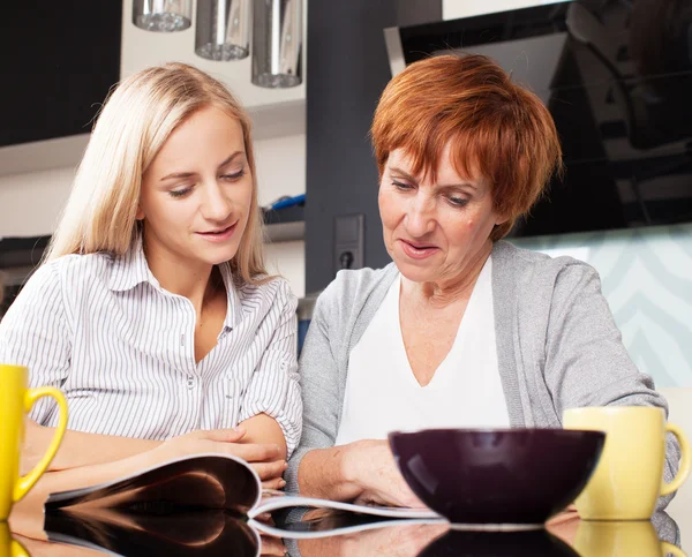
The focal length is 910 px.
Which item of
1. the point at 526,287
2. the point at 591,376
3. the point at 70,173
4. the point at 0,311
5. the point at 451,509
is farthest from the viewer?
the point at 70,173

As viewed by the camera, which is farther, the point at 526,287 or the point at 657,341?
the point at 657,341

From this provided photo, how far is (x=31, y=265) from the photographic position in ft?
12.3

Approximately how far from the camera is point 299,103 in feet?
11.0

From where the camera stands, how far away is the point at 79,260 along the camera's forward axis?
1.28 m

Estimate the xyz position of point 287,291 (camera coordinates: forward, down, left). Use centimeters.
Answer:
(150, 2, 10)

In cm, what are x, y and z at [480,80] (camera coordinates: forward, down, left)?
(137, -30, -20)

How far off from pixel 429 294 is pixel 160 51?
2602mm

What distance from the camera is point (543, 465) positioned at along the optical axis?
61 cm

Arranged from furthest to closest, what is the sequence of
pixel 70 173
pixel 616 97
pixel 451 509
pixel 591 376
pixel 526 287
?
pixel 70 173 → pixel 616 97 → pixel 526 287 → pixel 591 376 → pixel 451 509

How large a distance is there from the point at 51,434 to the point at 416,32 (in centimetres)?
206

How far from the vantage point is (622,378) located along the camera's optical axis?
109cm

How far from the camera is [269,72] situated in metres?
2.80

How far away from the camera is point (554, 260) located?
1.38m

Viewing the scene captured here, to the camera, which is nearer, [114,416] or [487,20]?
[114,416]

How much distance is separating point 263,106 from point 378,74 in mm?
536

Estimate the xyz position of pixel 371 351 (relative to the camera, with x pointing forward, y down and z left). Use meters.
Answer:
(1.42, 0.11, -0.04)

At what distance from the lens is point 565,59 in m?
2.71

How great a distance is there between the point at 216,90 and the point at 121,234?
0.27 meters

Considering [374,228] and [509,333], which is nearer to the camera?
[509,333]

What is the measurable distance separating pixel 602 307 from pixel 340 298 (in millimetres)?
432

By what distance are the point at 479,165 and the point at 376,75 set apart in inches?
70.9

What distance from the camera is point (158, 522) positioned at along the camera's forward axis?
75 centimetres
